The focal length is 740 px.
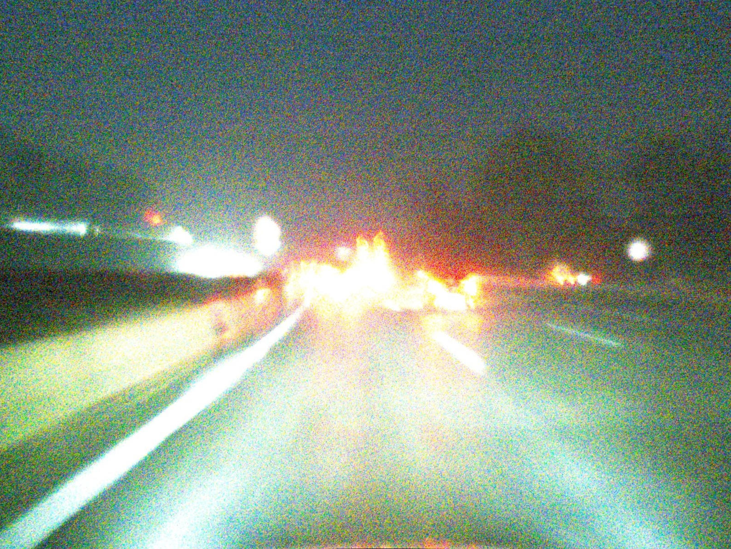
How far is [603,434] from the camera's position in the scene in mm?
7149

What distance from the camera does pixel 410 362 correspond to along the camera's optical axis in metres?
12.3

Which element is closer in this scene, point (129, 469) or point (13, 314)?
point (129, 469)

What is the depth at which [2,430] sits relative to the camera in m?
6.40

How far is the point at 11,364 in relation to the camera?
273 inches

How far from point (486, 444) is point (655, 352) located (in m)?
8.73

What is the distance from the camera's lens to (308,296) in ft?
112

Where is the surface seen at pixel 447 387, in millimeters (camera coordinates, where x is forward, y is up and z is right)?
(9923, -1450, 1113)

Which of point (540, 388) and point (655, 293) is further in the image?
point (655, 293)

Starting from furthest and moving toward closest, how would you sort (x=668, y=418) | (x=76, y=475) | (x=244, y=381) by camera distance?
(x=244, y=381) > (x=668, y=418) > (x=76, y=475)

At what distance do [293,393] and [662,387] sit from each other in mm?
4981

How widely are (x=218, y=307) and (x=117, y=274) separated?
8.77 ft

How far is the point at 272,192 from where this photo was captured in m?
36.5

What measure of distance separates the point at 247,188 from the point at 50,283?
25.5 meters

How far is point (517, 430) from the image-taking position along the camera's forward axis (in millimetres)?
7130

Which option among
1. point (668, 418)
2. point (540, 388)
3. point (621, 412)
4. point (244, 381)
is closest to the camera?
point (668, 418)

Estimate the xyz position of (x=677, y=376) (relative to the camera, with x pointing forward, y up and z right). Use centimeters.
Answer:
(1072, -142, 457)

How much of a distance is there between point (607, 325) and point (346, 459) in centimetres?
3170

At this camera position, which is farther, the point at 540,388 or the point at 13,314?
the point at 540,388

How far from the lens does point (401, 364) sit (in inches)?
494

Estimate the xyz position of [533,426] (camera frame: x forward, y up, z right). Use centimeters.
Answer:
(742, -146, 169)

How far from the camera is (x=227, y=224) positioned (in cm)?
3616

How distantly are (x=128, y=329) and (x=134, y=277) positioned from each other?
4.94 meters
